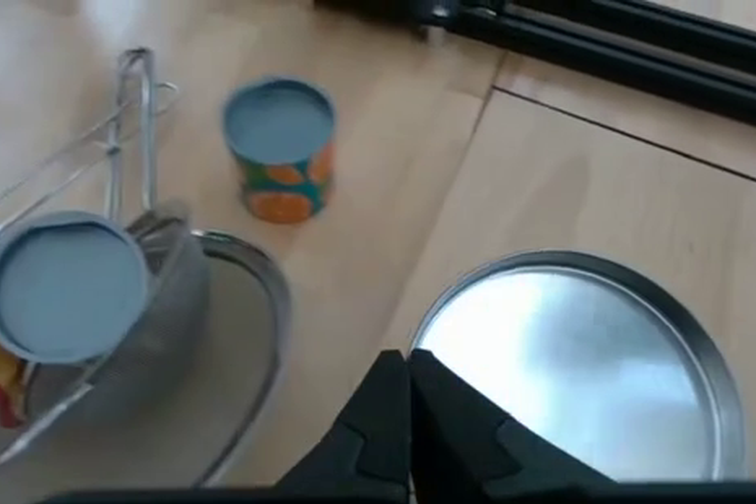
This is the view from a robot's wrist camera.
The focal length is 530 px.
How wide is the short blue-topped can, for grasping purposes? [cm]
Answer: 5.4 cm
The short blue-topped can, length end to end? [cm]
Answer: 8.1 cm
Camera-to-short blue-topped can range? [cm]
Answer: 29.1 cm
